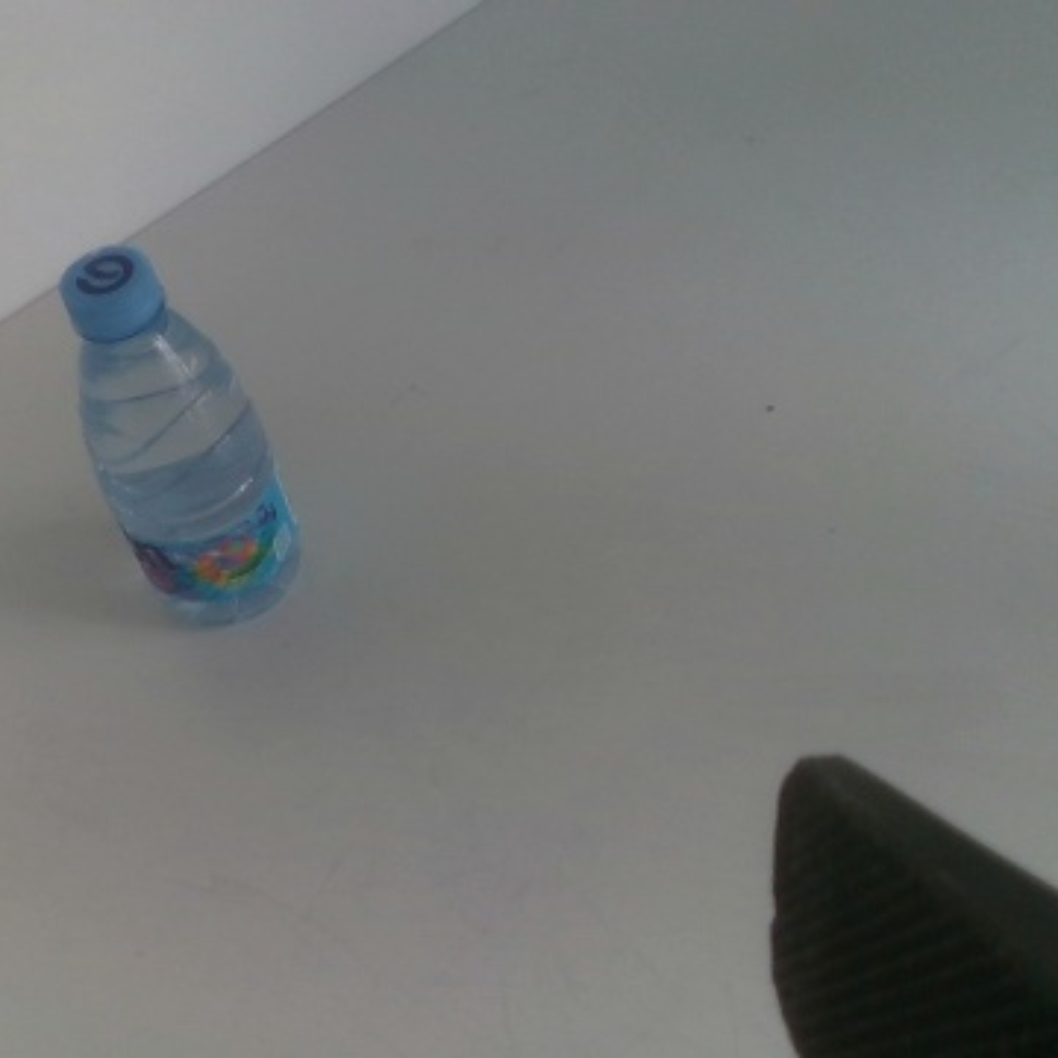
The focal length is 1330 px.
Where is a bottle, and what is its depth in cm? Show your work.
Position in the image: (183, 442)
Endpoints: (91, 461), (250, 408)
Size in pixels = sqrt((250 - 91)**2 + (461 - 408)**2) = 168 px
Actual size ~ 6.0 cm
Distance = focal length * actual size / size in pixels = 1330 * 6.0 / 168 = 47.5 cm
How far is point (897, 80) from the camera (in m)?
0.672
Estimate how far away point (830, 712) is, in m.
0.455
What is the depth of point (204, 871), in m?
0.468
